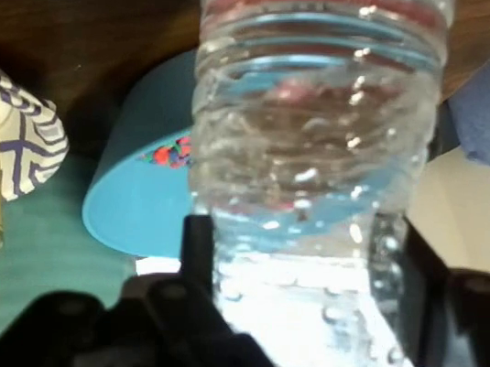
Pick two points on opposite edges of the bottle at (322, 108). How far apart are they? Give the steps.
Real size ≈ 5.7 cm
Edges: (195, 93), (433, 121)
Apparent size = √((433 - 195)² + (121 - 93)²) = 240 px
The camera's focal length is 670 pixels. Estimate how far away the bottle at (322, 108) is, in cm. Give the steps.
Distance from the camera = focal length · real size / apparent size = 670 · 5.7 / 240 = 15.9 cm
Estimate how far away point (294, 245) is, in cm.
15.2
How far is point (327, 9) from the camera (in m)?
0.150
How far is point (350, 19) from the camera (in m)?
0.149
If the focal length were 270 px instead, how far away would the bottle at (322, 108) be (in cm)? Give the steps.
Distance from the camera = focal length · real size / apparent size = 270 · 5.7 / 240 = 6.4 cm
